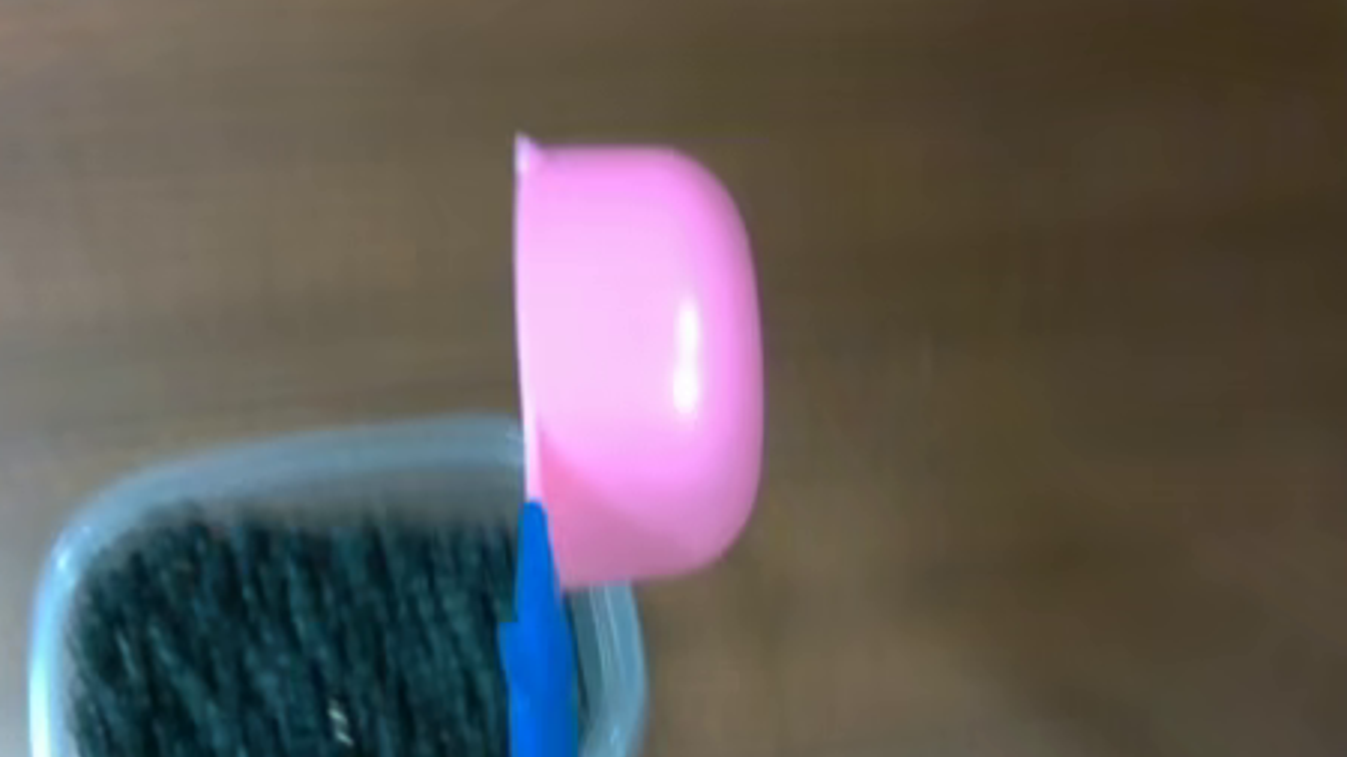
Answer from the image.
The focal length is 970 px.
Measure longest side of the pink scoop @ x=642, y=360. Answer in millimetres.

That's around 61 mm.

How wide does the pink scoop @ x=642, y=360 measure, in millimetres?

32 mm, roughly.

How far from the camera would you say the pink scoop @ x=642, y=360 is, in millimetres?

I'd estimate 127 mm.

